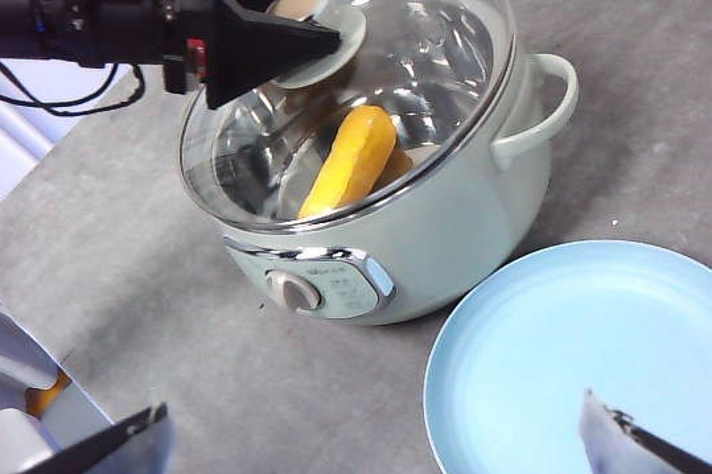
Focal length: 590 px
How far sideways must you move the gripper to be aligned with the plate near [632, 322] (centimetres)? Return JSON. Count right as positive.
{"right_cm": 15.8}
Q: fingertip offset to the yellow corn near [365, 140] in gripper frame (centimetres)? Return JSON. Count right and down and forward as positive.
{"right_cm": -1.3, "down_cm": -2.7, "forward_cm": 33.4}
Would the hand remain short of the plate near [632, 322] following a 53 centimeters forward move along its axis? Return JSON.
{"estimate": false}
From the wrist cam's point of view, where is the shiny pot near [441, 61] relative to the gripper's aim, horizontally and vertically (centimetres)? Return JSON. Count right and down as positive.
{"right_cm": 4.3, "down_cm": -8.0}
